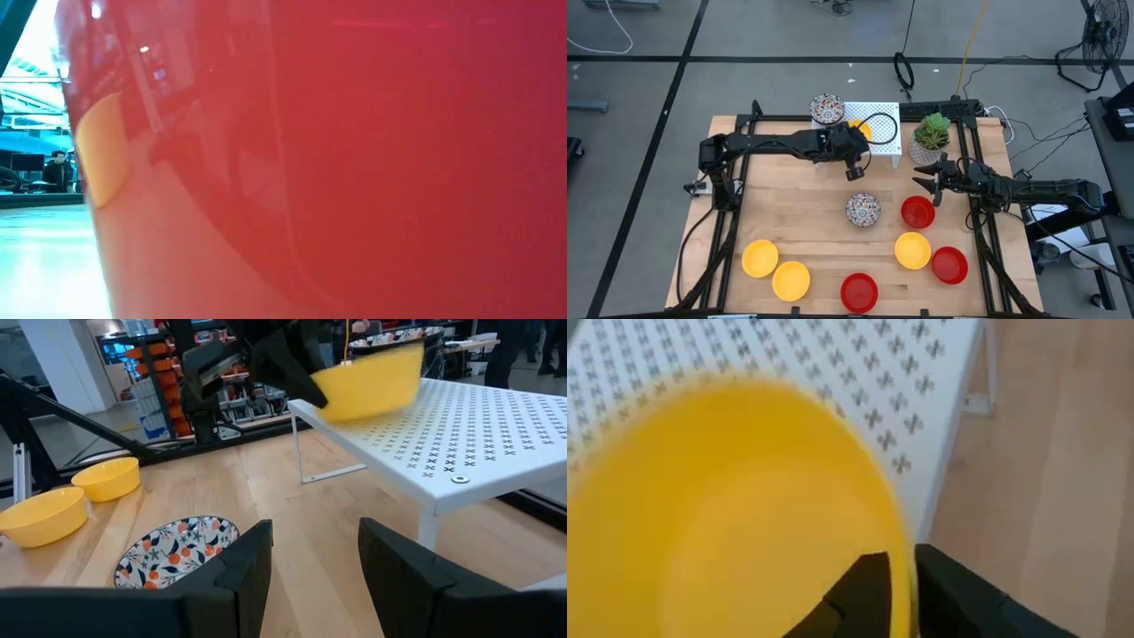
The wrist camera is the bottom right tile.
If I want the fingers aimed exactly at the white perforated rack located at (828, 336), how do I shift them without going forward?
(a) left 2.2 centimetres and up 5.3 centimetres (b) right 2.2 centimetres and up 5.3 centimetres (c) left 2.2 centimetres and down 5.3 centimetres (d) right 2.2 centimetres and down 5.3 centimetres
a
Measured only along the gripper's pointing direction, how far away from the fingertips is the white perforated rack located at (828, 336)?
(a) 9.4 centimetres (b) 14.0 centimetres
a
